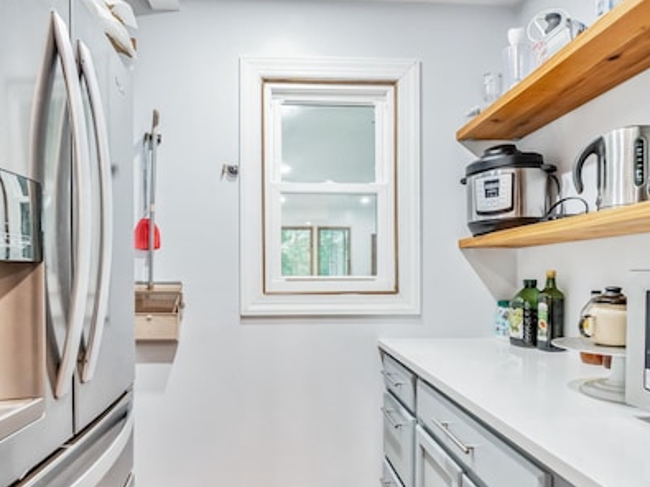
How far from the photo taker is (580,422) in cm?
106

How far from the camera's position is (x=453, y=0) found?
7.68 ft

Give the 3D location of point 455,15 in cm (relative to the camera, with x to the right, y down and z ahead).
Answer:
(57, -101, 237)

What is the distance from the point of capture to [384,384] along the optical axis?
7.21 ft

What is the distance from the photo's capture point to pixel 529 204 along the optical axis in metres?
1.93

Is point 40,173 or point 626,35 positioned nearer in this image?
point 40,173

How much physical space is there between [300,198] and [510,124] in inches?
36.5

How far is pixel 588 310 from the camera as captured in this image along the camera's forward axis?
146 cm

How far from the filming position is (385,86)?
7.73 ft

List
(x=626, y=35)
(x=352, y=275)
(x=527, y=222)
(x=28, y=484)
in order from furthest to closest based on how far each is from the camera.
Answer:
(x=352, y=275) → (x=527, y=222) → (x=626, y=35) → (x=28, y=484)

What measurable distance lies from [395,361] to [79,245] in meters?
1.43

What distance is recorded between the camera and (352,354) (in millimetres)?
2219

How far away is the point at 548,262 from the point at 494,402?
107 centimetres

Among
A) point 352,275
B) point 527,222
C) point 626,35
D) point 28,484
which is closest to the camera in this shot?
point 28,484

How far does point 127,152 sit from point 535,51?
134 cm

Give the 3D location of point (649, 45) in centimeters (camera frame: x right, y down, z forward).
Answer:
(86, -52, 144)

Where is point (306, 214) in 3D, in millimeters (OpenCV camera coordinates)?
(-88, -127, 2327)

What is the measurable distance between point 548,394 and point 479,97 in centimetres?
150

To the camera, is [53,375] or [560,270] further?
[560,270]

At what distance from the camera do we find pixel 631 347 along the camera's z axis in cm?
107

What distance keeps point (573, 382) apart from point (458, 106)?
1.38 m

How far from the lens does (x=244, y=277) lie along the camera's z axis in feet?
7.11

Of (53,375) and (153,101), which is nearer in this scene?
(53,375)
